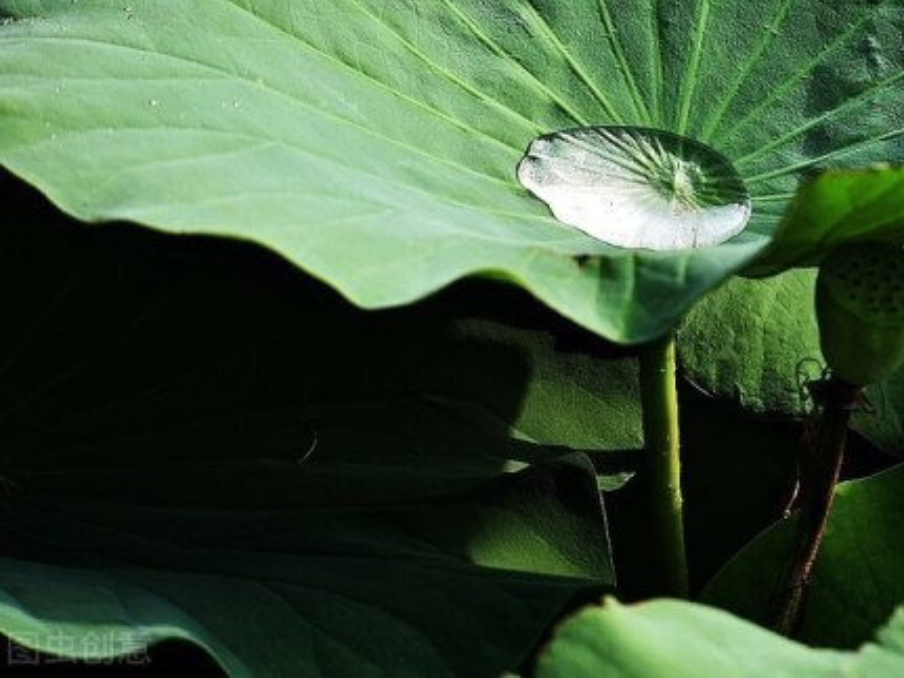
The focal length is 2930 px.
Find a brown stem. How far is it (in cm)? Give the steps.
Location: (814, 496)
Edges: (785, 634), (840, 380)
Span in the image = sqrt((840 - 785)^2 + (634 - 380)^2) = 260 px
Real span ≈ 10.6 cm
Distance = focal length * real span / span in the image = 2930 * 10.6 / 260 = 119.5 cm
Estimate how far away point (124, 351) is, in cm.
129.7
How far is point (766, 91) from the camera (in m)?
1.317
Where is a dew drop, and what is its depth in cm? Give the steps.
Location: (636, 187)
Edges: (519, 162), (749, 208)
Span in the image = sqrt((749 - 519)^2 + (208 - 162)^2) = 235 px
Real span ≈ 10.1 cm
Distance = focal length * real span / span in the image = 2930 * 10.1 / 235 = 125.9 cm
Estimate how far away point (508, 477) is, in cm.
131.0
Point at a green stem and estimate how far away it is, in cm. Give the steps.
Location: (663, 469)
Edges: (657, 341), (670, 595)
Span in the image = sqrt((670 - 657)^2 + (595 - 341)^2) = 254 px
Real span ≈ 11.1 cm
Distance = focal length * real span / span in the image = 2930 * 11.1 / 254 = 128.0 cm
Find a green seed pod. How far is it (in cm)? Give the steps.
Location: (871, 309)
Edges: (852, 385), (888, 244)
Span in the image = sqrt((888 - 852)^2 + (385 - 244)^2) = 146 px
Real span ≈ 5.6 cm
Distance = focal length * real span / span in the image = 2930 * 5.6 / 146 = 112.4 cm
